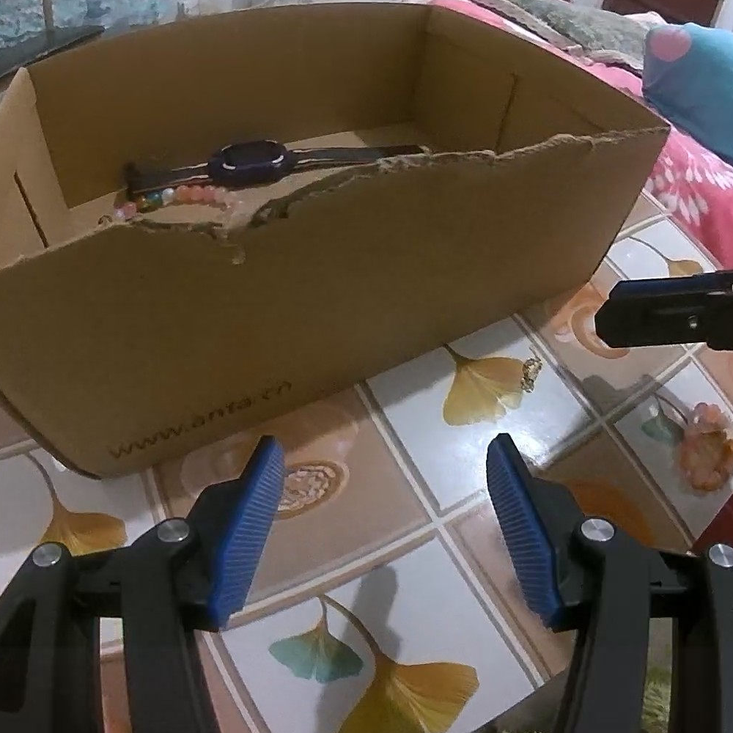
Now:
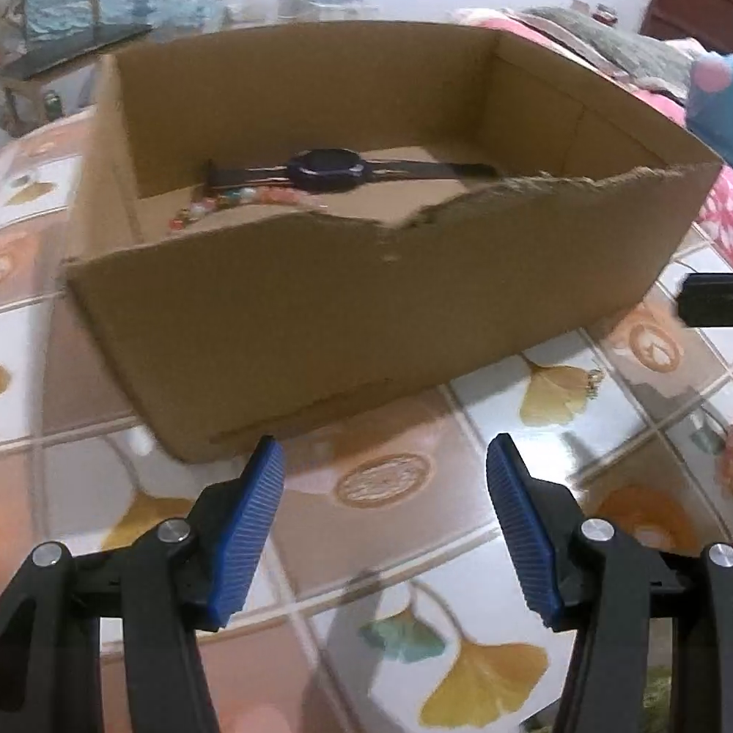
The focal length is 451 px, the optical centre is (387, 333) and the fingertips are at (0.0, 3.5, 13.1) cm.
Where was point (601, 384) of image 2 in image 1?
[538, 375]
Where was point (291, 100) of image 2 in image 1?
[211, 95]
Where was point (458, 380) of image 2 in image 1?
[375, 379]
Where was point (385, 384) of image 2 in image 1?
[290, 388]
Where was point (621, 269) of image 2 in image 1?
[560, 247]
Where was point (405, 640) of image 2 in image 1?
[319, 658]
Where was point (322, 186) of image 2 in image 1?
[242, 181]
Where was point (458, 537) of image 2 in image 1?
[373, 550]
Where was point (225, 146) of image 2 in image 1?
[149, 148]
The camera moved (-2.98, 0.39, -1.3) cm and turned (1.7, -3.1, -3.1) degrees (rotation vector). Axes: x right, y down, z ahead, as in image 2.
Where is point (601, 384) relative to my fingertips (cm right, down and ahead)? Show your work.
Same point in image 1: (538, 375)
Lens distortion: too large to triangulate
Depth by eye ≈ 22.4 cm
Right of the camera ≈ 11.6 cm
Down from the camera ≈ 2.7 cm
Offset = (right, down, depth) - fingertips = (11.6, 2.7, 22.4) - (0.0, 3.5, 13.1) = (11.6, -0.8, 9.3) cm
Between the fingers? no
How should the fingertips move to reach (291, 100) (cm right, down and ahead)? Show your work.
Same point in image 1: (211, 95)
Lens distortion: too large to triangulate
Depth by eye ≈ 28.3 cm
Right of the camera ≈ -6.8 cm
Down from the camera ≈ -16.5 cm
Offset = (right, down, depth) - fingertips = (-6.8, -16.5, 28.3) - (0.0, 3.5, 13.1) = (-6.8, -20.0, 15.2) cm
Between the fingers? no
